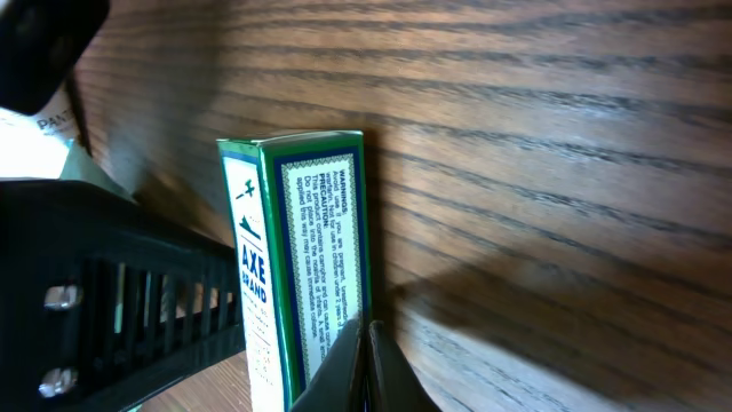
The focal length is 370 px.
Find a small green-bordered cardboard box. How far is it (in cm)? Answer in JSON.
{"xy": [293, 172], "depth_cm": 8.1}
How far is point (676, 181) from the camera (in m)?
0.061
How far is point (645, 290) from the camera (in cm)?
6.8
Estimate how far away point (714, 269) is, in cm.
6.1
